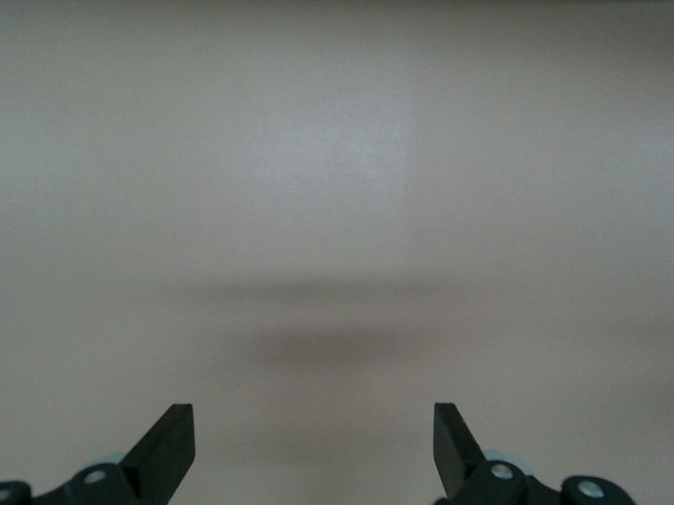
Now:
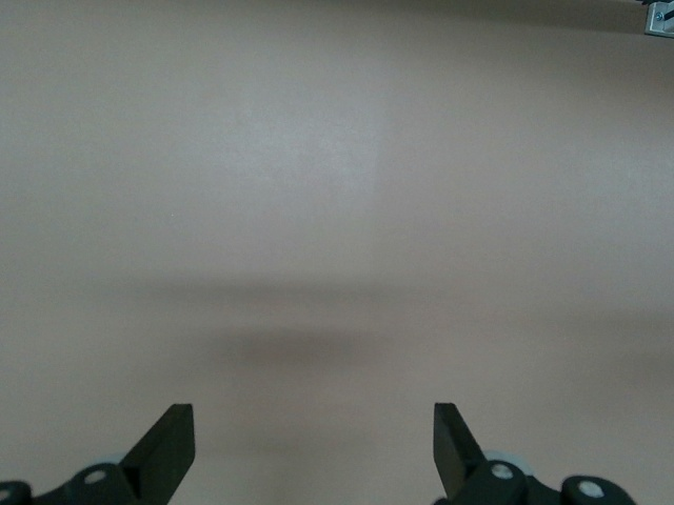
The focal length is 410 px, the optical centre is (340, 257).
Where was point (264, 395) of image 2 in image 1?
[304, 400]
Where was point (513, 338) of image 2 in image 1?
[560, 337]
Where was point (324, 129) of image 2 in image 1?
[351, 133]
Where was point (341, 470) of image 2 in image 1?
[384, 475]
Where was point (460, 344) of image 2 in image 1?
[503, 345]
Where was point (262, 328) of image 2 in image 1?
[299, 335]
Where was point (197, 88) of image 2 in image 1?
[225, 103]
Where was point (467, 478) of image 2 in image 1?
on the gripper
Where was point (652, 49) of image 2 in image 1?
out of view
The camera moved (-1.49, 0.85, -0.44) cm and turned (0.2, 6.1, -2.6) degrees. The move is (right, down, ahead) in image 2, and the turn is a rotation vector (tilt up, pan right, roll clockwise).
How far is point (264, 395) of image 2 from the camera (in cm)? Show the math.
Match in image 1: (304, 400)
Lens distortion: small
With the camera's turn undone = (304, 400) rotated by (-0.2, -6.1, 2.6) degrees = (253, 401)
Disparity in x = 253 - 264 = -11 px
Pixels from centre = 253 - 340 = -87 px
Depth = (focal length * move right - pixels from centre * move ahead) / disparity = (410 * (-1.49) - (-87) * (-0.44)) / (-11) = (-610.9 - 38.28) / (-11) = -649.18 / (-11) = 59.0 cm
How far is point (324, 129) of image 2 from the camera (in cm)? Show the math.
Match in image 1: (351, 133)
Lens distortion: small
With the camera's turn undone = (351, 133) rotated by (-0.2, -6.1, 2.6) degrees = (313, 134)
Disparity in x = 313 - 324 = -11 px
Pixels from centre = 313 - 340 = -27 px
Depth = (focal length * move right - pixels from centre * move ahead) / disparity = (410 * (-1.49) - (-27) * (-0.44)) / (-11) = (-610.9 - 11.88) / (-11) = -622.78 / (-11) = 56.6 cm
